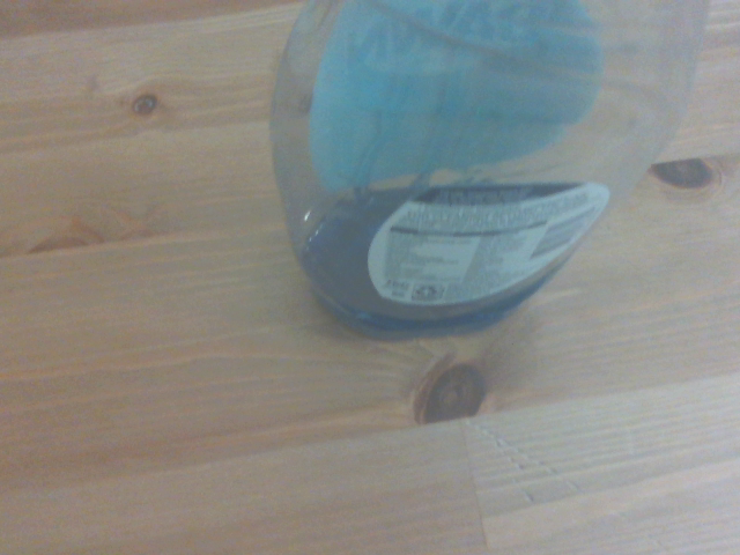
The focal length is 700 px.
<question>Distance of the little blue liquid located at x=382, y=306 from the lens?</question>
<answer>Somewhere near 245 mm.</answer>
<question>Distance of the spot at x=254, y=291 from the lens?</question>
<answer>Somewhere near 287 mm.</answer>
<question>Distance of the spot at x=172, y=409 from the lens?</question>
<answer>Somewhere near 272 mm.</answer>
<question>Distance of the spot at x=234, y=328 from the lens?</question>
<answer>Somewhere near 282 mm.</answer>
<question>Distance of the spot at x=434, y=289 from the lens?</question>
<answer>Somewhere near 227 mm.</answer>
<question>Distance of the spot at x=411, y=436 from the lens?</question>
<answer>Somewhere near 271 mm.</answer>
